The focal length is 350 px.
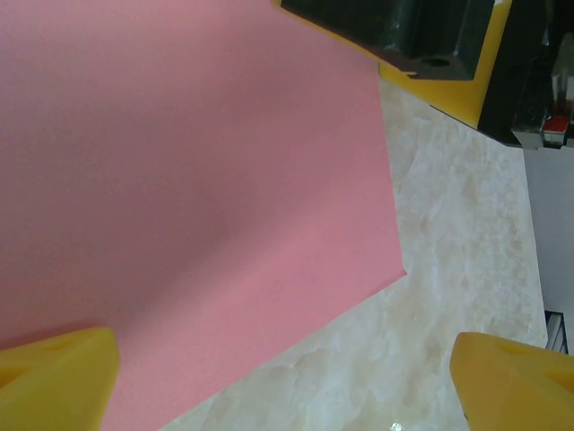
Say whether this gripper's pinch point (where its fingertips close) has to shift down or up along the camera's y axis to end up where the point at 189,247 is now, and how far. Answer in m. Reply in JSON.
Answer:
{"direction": "up", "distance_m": 0.025}

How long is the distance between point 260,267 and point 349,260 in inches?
2.18

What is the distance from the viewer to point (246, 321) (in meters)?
0.13

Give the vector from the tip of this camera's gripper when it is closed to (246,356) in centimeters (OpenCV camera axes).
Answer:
(-1.4, 1.6, 3.6)

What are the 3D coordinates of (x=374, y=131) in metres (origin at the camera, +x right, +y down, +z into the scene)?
(0.050, -0.047, 0.189)

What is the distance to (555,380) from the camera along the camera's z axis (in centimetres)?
6.9

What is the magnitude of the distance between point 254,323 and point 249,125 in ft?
0.24

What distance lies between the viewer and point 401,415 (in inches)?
7.97

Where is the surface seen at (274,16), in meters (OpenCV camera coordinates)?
(-0.003, -0.082, 0.142)

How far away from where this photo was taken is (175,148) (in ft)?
0.37

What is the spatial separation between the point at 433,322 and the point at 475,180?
128 millimetres

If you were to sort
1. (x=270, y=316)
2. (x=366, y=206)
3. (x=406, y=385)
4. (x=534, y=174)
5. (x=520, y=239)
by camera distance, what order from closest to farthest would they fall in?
(x=270, y=316), (x=366, y=206), (x=406, y=385), (x=520, y=239), (x=534, y=174)

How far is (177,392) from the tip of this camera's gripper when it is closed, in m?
0.04

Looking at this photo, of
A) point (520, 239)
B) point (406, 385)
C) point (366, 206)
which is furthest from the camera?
point (520, 239)

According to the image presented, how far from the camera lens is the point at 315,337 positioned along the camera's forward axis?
155 mm

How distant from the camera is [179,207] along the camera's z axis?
114 millimetres

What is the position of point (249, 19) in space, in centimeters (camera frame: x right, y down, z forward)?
(-1.2, -7.6, 13.4)

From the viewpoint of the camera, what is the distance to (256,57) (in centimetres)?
13.6

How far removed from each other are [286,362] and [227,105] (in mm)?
103

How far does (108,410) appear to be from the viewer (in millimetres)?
98

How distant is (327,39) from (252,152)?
0.243 feet

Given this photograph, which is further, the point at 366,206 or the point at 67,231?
the point at 366,206

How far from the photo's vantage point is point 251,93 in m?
0.13

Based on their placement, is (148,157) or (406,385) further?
(406,385)

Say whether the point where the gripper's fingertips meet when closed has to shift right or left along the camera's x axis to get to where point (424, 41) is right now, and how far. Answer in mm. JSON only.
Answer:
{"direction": "right", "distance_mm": 29}

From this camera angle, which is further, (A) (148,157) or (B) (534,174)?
(B) (534,174)

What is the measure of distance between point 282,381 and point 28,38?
13.8cm
